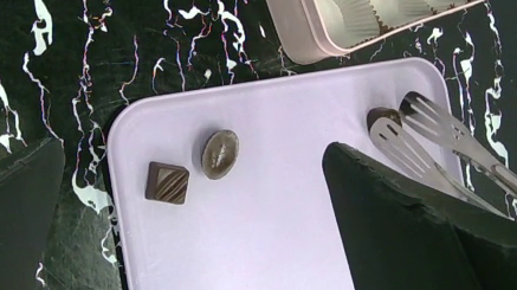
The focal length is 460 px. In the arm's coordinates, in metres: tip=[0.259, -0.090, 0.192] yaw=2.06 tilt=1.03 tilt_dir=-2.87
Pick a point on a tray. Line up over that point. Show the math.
Tray: at (238, 274)
Spot straight below the gripper: (108, 153)
Error right in the picture ≈ 0.101 m
Error up in the picture ≈ -0.088 m
Picture right, in the arm's axes = (cos(yaw), sin(yaw)) = (cos(2.06), sin(2.06)) = (-0.470, 0.883)
Picture up, in the arm's axes = (-sin(yaw), cos(yaw)) = (-0.883, -0.470)
Move = error right * picture right + error up * picture up = 0.101 * (-0.470, 0.883) + (-0.088) * (-0.883, -0.470) = (0.030, 0.131) m
Target = tip + move = (0.259, -0.090) + (0.030, 0.131) = (0.289, 0.041) m
Distance to move = sqrt(0.030^2 + 0.131^2) = 0.134 m
Lined up to begin with (within 0.02 m)? 0.134 >= 0.02, so no
